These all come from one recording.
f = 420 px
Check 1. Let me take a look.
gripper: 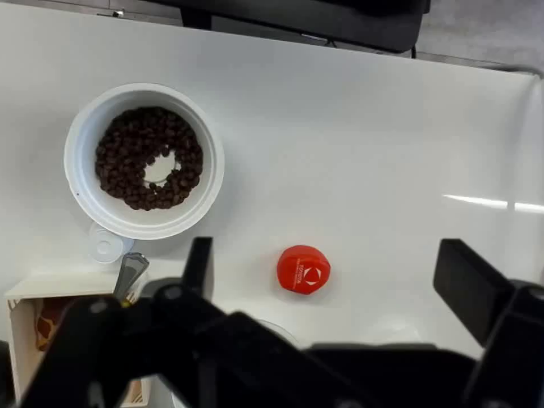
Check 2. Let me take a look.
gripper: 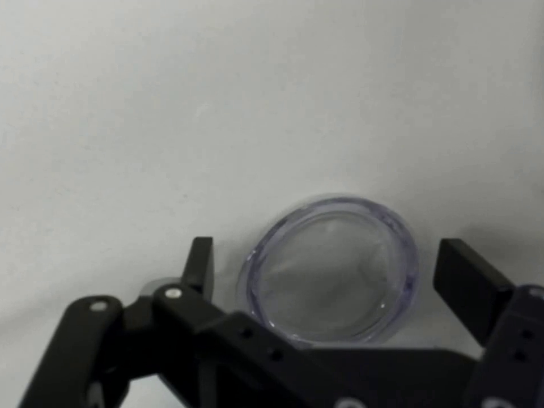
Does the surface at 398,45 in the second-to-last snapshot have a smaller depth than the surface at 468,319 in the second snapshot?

no

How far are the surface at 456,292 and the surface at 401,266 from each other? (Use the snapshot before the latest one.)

15.3 inches

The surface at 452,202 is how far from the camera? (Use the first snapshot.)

20.4 inches

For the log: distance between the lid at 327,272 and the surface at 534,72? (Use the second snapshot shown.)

4.6 inches

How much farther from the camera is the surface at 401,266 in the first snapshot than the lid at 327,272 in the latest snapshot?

13.1 inches

